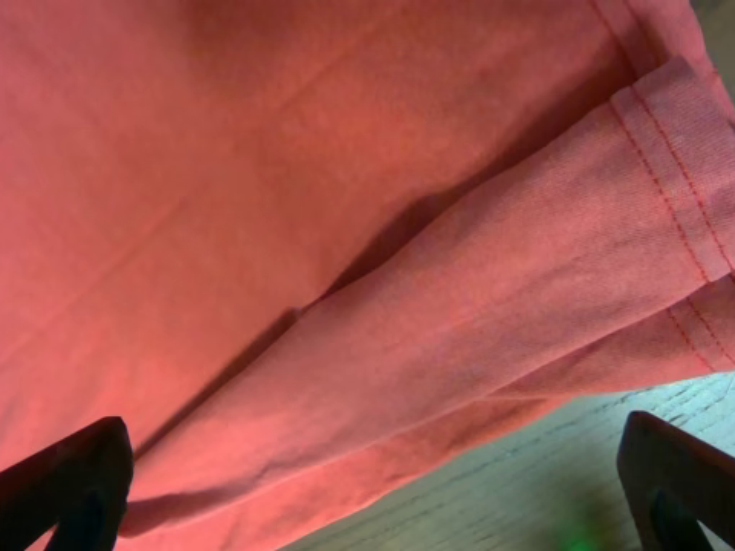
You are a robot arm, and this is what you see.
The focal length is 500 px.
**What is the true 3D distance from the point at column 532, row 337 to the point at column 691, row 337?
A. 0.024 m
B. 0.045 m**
B

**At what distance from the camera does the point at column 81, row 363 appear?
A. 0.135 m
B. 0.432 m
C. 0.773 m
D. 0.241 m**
D

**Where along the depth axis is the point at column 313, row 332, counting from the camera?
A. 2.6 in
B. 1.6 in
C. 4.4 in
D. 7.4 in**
D

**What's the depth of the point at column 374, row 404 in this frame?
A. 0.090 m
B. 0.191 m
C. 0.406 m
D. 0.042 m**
B

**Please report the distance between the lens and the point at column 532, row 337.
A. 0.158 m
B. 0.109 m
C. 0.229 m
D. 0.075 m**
A

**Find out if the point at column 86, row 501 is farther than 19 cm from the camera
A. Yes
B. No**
B

